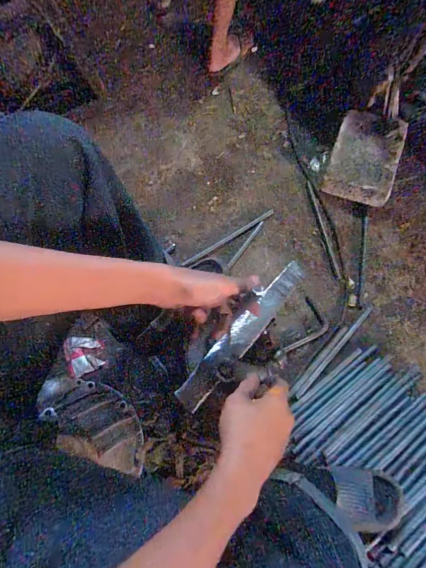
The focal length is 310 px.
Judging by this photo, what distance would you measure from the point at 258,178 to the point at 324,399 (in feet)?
2.34

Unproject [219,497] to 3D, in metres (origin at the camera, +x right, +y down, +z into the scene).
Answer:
(0.006, 0.203, 0.299)

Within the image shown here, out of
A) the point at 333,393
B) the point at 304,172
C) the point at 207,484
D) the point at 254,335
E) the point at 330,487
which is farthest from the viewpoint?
the point at 304,172

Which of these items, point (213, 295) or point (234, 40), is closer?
point (213, 295)

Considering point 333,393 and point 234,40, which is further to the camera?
point 234,40

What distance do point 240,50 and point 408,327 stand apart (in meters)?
1.12

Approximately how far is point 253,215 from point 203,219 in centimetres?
15.8

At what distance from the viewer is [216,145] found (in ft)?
3.58

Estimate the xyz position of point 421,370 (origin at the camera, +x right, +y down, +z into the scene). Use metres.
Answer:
(0.543, 0.226, 0.820)

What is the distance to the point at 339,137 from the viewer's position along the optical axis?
101.1 centimetres

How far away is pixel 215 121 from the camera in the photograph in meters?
1.11

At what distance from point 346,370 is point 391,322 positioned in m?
0.20

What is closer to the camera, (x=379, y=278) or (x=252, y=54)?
(x=379, y=278)

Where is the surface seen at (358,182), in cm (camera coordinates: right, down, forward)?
(44.1, -30.7, 95.3)

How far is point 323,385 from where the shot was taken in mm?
814

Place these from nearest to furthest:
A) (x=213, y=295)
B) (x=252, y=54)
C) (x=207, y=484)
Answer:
(x=207, y=484), (x=213, y=295), (x=252, y=54)

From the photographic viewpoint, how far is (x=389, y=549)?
0.63 metres

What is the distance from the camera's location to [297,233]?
3.171 feet

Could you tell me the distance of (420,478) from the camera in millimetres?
691

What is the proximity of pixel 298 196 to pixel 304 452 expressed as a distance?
73.2cm

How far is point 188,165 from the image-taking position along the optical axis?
1.07 meters

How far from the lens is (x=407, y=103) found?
947 mm

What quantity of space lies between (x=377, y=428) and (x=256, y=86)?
117.2 centimetres
